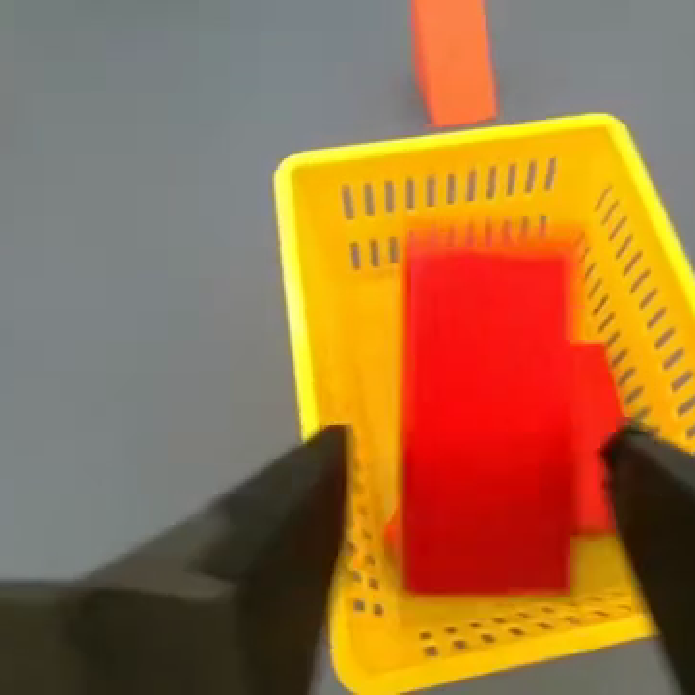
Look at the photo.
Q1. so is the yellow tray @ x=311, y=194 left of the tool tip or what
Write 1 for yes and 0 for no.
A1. 1

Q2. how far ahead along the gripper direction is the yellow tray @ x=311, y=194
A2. approx. 4.3 inches

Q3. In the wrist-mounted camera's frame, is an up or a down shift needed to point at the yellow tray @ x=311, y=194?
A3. up

